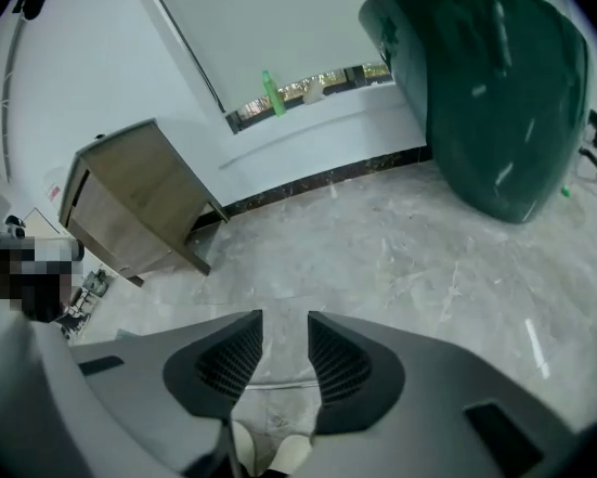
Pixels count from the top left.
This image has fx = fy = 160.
point 336,241 observed depth	64.1 centimetres
point 276,283 distance to camera	59.5 centimetres
nearer item, point 374,267 vs point 184,275	point 374,267
